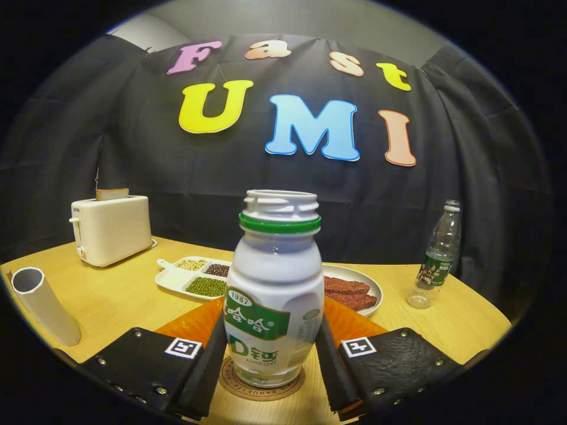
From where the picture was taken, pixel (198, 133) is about 65 cm away.
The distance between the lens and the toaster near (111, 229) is 29 cm.
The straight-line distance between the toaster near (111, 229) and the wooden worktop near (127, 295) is 18 cm.
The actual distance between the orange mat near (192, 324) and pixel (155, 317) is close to 18 cm.
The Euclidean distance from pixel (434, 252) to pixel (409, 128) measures 66 cm.
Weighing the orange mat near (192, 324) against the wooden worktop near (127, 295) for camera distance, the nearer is the orange mat.
